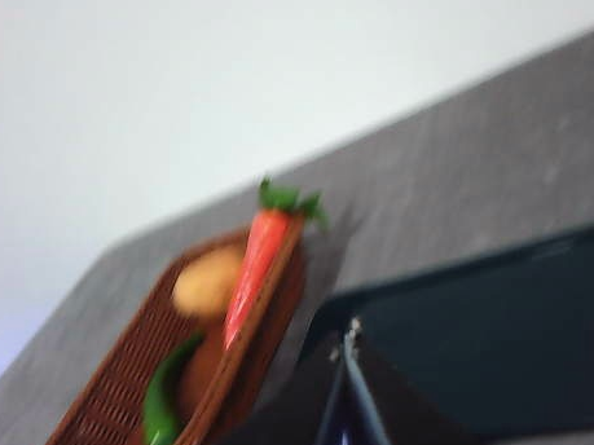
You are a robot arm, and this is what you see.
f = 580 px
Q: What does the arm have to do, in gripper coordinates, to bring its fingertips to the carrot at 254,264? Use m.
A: 0.082 m left, 0.145 m down and 0.371 m forward
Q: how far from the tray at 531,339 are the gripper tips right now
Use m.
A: ~0.271 m
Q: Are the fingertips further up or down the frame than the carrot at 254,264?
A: down
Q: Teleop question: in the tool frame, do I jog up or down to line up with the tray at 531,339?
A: down
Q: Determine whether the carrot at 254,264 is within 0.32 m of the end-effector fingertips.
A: no
